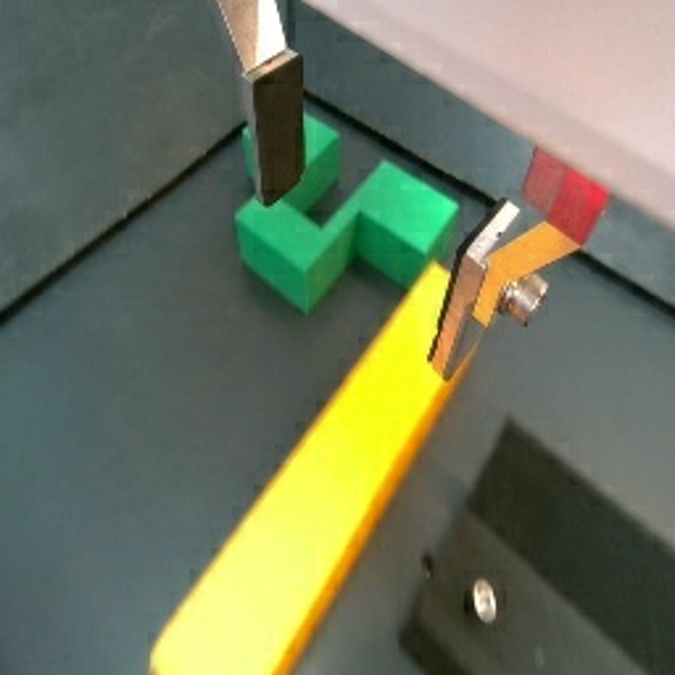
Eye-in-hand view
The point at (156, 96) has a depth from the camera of 315mm.
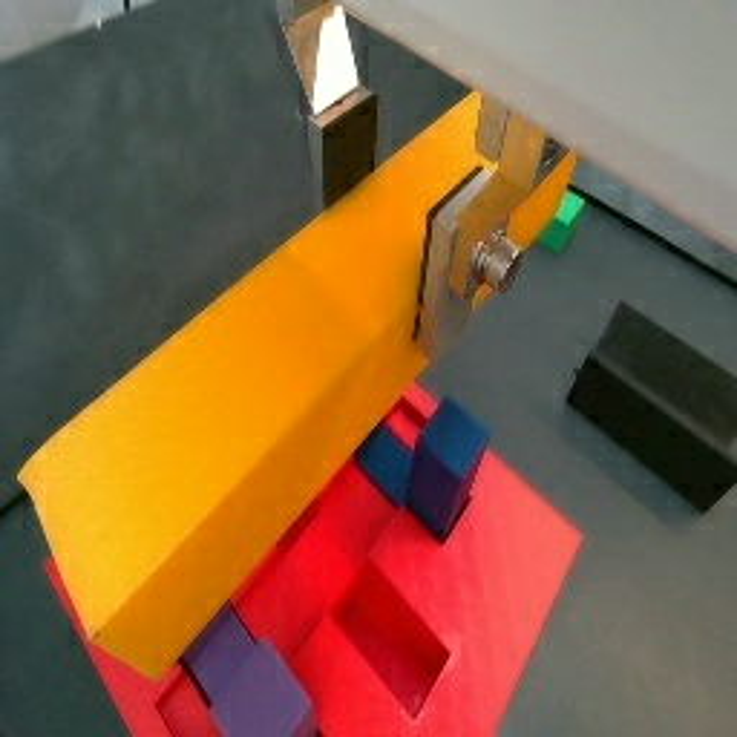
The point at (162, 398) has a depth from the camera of 106mm.
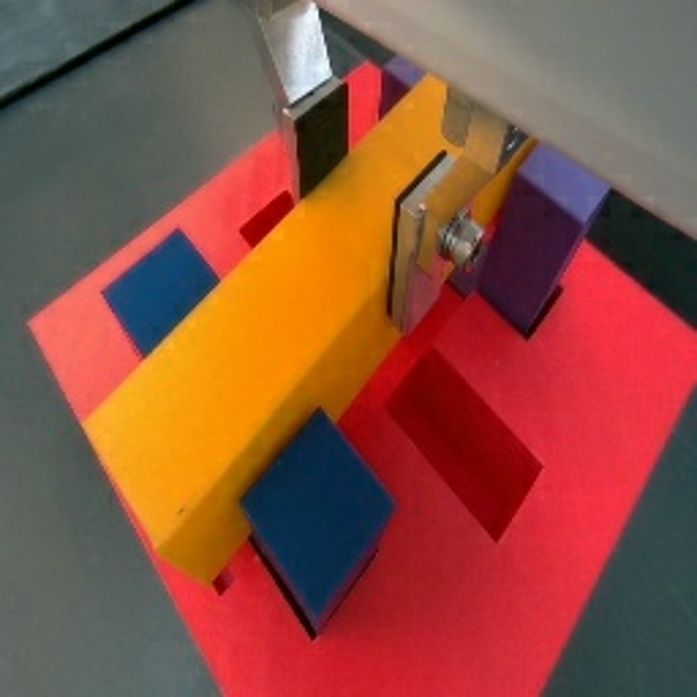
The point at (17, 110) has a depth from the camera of 332mm.
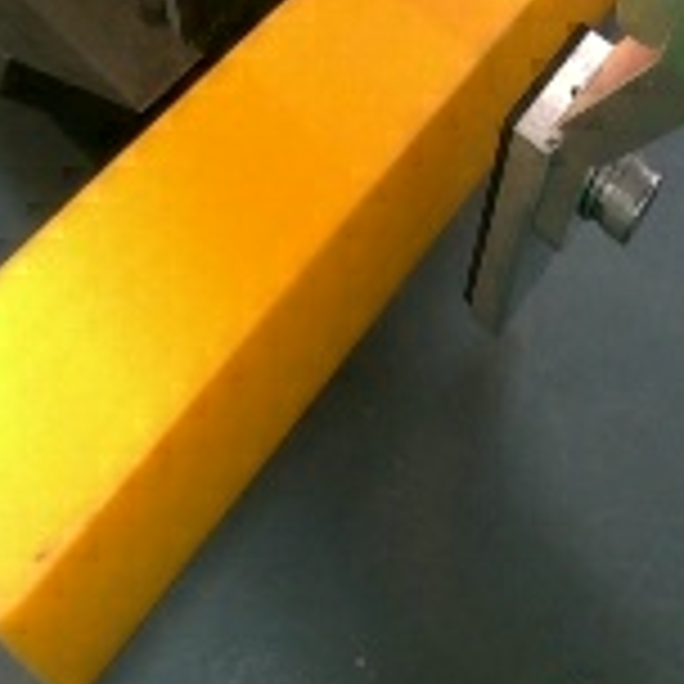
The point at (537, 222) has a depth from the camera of 114mm.
